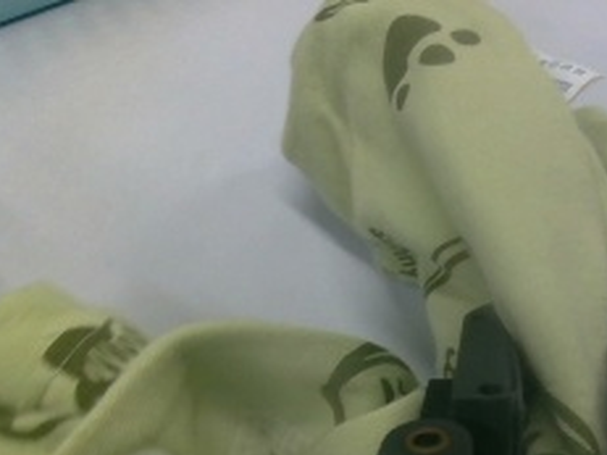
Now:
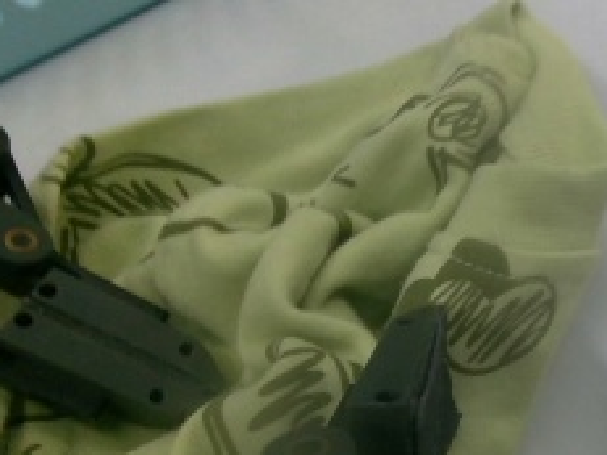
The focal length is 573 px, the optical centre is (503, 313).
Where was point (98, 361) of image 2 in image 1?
moved
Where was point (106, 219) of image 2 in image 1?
out of view
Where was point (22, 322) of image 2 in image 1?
moved
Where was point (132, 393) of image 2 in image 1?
moved
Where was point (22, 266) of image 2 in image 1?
moved
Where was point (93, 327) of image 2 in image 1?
moved
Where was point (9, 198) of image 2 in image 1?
moved
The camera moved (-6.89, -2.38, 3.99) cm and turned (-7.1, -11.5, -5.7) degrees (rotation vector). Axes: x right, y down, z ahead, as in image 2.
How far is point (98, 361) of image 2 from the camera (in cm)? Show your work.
In image 1: it moved, so can't triangulate
Depth ≈ 10.9 cm
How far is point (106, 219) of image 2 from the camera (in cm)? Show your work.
In image 1: out of view, so can't triangulate
Depth ≈ 15.7 cm
